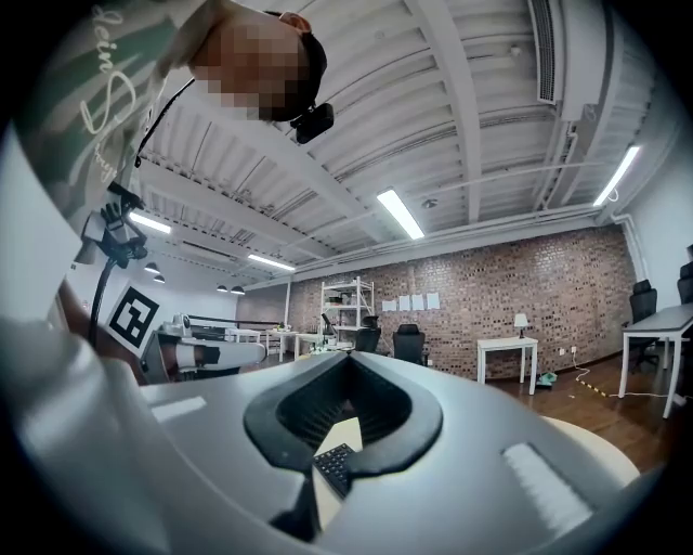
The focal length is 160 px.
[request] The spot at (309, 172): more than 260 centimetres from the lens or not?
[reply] Nope
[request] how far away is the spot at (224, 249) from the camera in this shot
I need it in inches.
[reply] 136.1 inches
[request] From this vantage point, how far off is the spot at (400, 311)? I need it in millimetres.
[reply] 3061 millimetres
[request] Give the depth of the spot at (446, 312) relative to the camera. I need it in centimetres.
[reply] 256.6 centimetres
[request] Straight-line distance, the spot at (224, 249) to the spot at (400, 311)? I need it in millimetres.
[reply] 4329 millimetres
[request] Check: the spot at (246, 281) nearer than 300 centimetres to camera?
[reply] Nope
